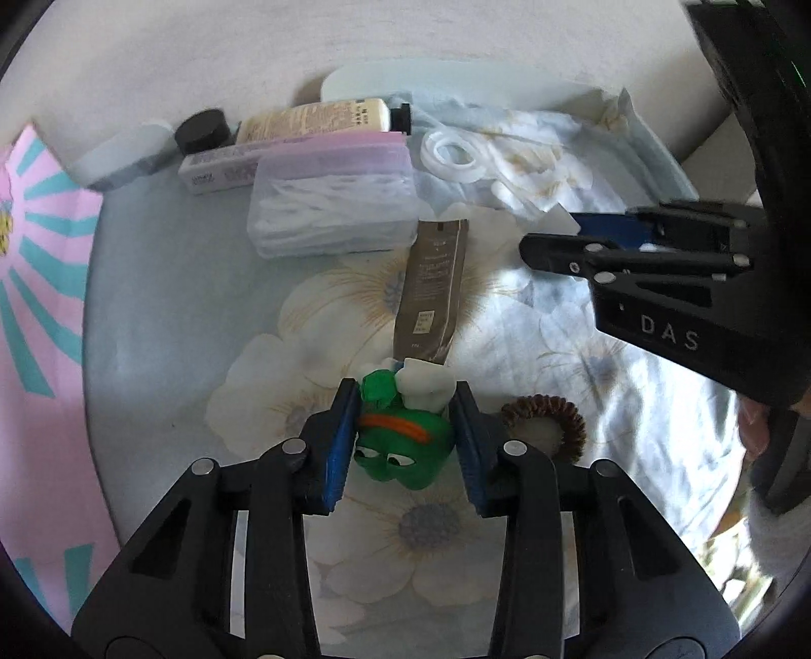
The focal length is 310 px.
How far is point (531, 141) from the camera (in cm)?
20.7
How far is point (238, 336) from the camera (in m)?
0.163
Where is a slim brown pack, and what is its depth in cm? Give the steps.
Pixel: (429, 305)
Endpoints: (403, 286), (459, 293)
Apparent size = √((459 − 403)² + (293 − 286)²) = 56 px
Physical size ≈ 2.8 cm
Distance = focal length × physical size / apparent size = 310 × 2.8 / 56 = 15.5 cm
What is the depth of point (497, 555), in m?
0.131
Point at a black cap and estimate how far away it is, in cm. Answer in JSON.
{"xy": [198, 129], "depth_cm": 14.2}
